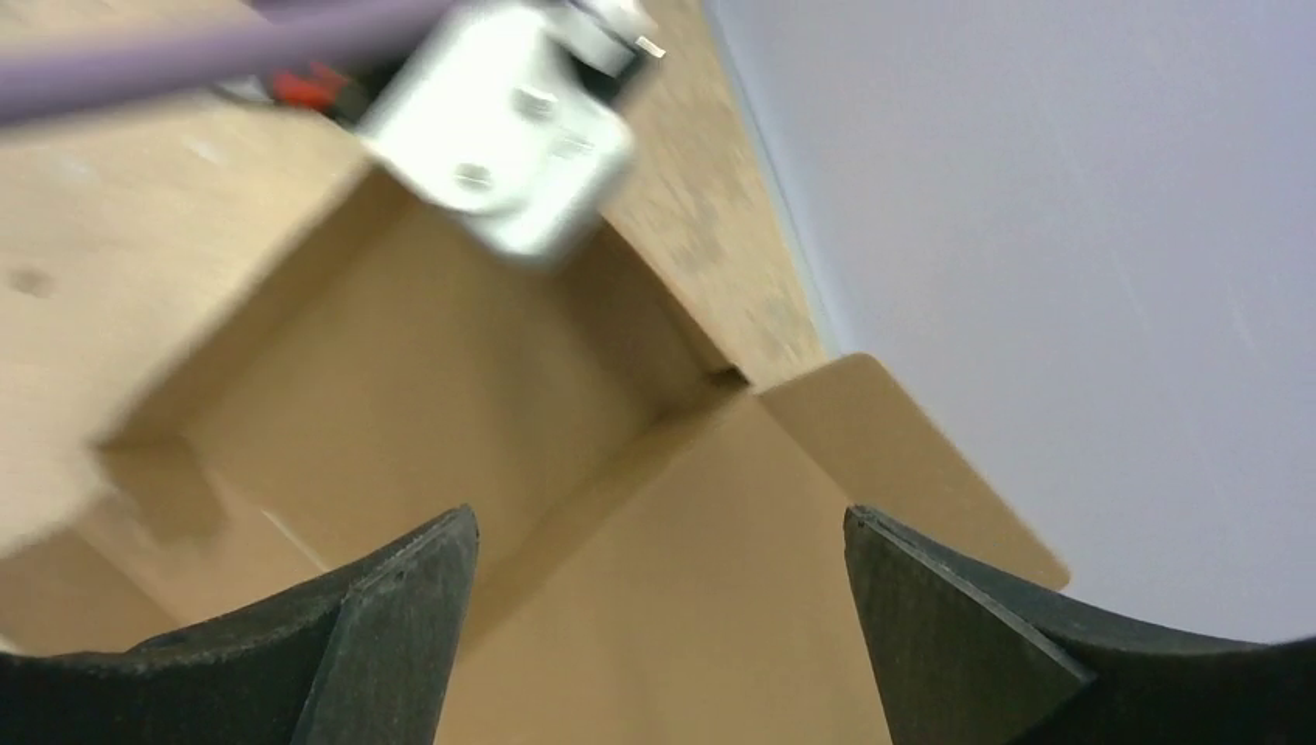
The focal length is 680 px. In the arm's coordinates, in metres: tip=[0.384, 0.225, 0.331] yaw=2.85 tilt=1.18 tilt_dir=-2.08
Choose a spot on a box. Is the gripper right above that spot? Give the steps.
Box: pixel (422, 379)
Spot straight below the gripper: (430, 566)
Gap right in the image: about -0.026 m
Gap up in the image: about 0.096 m
Image right, in the arm's axes = (cos(yaw), sin(yaw)) = (cos(2.85), sin(2.85)) = (-0.958, 0.287)
Image up, in the arm's axes = (-sin(yaw), cos(yaw)) = (-0.287, -0.958)
Move = gap right * image right + gap up * image up = -0.026 * (-0.958, 0.287) + 0.096 * (-0.287, -0.958) = (-0.003, -0.099) m
Goal = tip + move = (0.384, 0.225) + (-0.003, -0.099) = (0.381, 0.126) m
Distance to move = sqrt((-0.003)^2 + (-0.099)^2) = 0.099 m
Lined up (within 0.02 m)? 0.099 >= 0.02, so no
